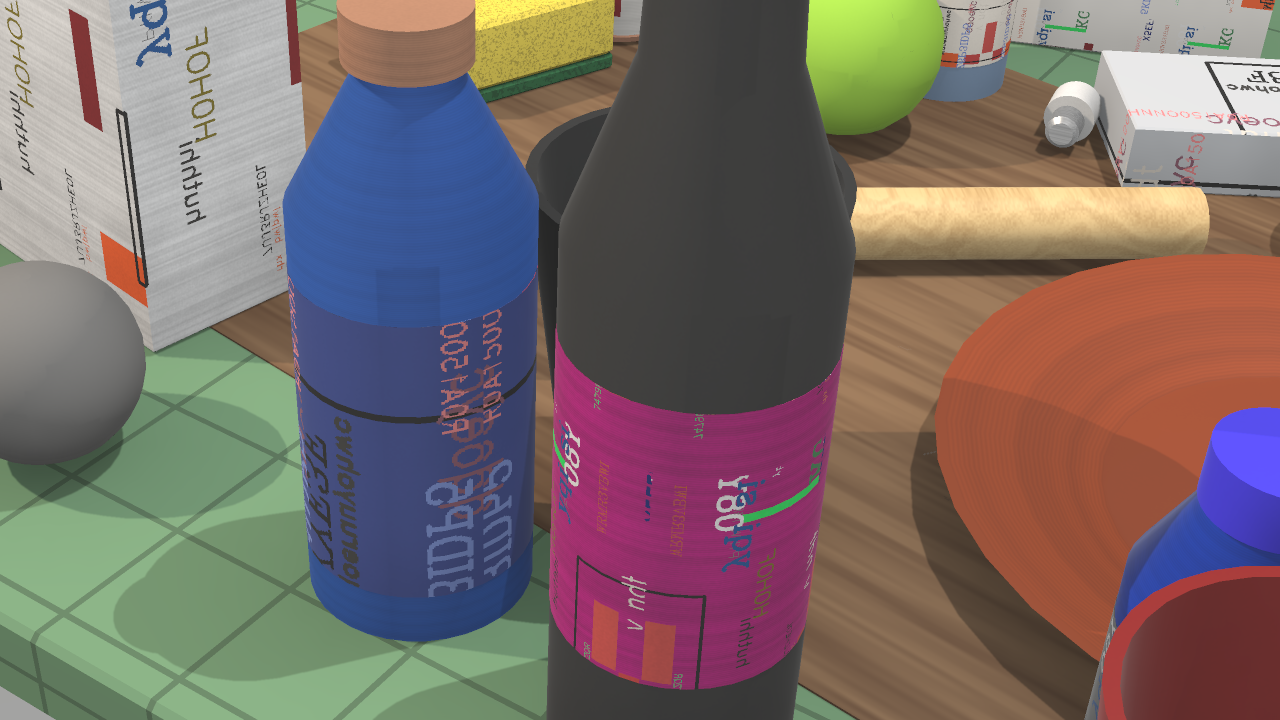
Give me the depth of the plug seen at column 1071, row 113.
Approx. 0.690 metres.
I want to know how far the ball seen at column 64, row 362 is from the camera.
Approx. 0.483 metres.
Of the spot at column 1060, row 682 and the spot at column 204, row 197, which sits deeper in the scene?
The spot at column 204, row 197.
Which one's nearer, the spot at column 979, row 202 or the bottle seen at column 414, row 332?
The bottle seen at column 414, row 332.
Need to know the nearer one: the spot at column 724, row 713 or the spot at column 856, row 434.
The spot at column 724, row 713.
Seen from the camera, which is farther off, the spot at column 663, row 50 or the spot at column 255, row 550?
The spot at column 255, row 550.
What distance is there between the bottle seen at column 414, row 332 and the plug seen at column 1071, row 113?
Approx. 0.363 metres.
